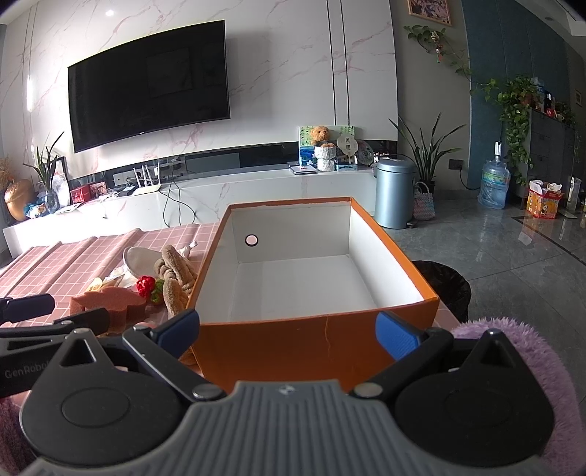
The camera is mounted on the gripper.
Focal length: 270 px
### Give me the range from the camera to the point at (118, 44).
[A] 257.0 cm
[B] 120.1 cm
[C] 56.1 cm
B

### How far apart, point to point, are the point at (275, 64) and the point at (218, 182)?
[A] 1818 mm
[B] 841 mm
B

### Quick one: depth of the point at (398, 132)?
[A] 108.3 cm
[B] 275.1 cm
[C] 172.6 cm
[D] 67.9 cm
C

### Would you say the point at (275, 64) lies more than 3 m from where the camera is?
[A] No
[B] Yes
A

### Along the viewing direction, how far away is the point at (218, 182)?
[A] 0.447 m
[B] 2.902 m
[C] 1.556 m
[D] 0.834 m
C

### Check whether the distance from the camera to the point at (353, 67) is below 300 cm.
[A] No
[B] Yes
B

